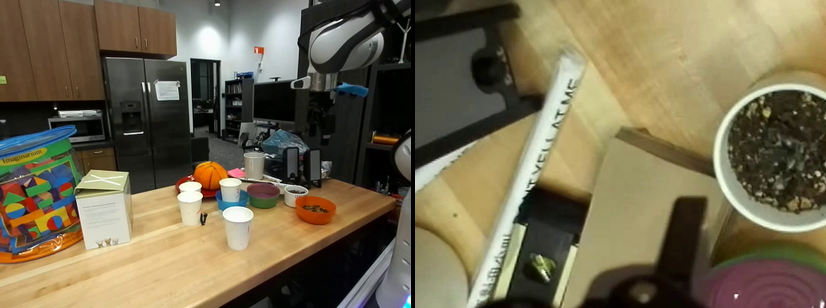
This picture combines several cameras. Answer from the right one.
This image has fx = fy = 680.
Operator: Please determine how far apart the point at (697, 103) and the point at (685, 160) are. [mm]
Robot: About 35 millimeters.
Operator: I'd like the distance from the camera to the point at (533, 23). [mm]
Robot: The camera is 423 millimeters from the point at (533, 23).
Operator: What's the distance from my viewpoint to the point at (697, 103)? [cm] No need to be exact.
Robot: That's 41 centimeters.
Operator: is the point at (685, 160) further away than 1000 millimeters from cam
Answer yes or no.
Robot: No
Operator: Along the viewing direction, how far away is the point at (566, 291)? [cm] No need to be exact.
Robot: It's about 46 centimeters away.
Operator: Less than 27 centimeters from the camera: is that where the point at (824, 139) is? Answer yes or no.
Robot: No
